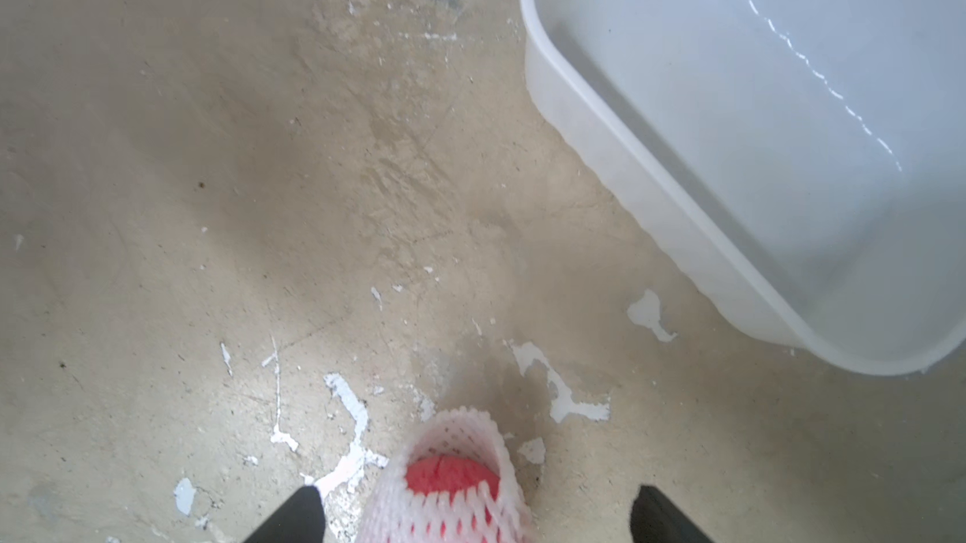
- In the gripper's own coordinates, how far up or down is the white tub at 787,93 from its approach axis?
- Up: 3.2 inches
- Give me the side offset to the white tub at 787,93, measured from the fingertips.
- Right: 7.2 inches
- What's the approach-axis offset to the white tub at 787,93 from the fingertips?
- Approx. 7.6 inches
